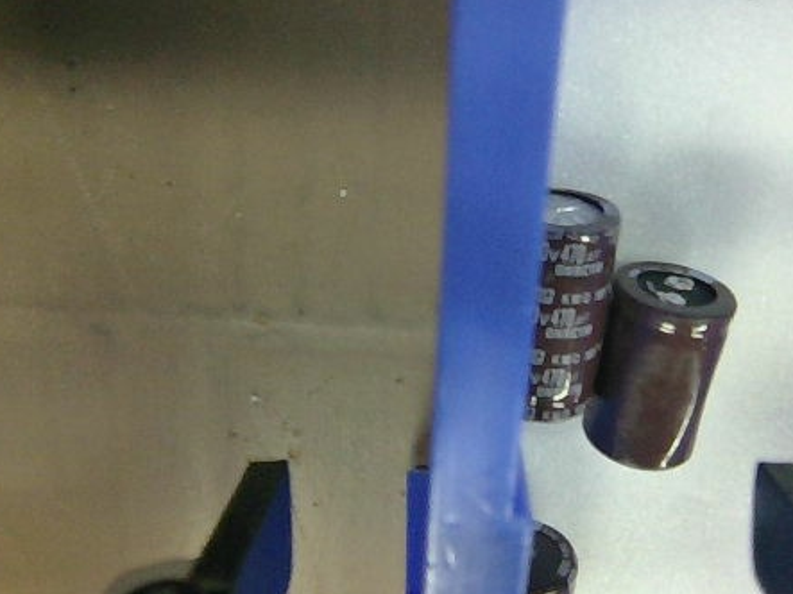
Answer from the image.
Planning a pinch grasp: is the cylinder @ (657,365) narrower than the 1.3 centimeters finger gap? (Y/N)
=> N
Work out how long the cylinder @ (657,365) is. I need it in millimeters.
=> Approximately 57 millimeters.
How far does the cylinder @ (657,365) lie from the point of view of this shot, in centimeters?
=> Estimated at 21.8 centimeters.
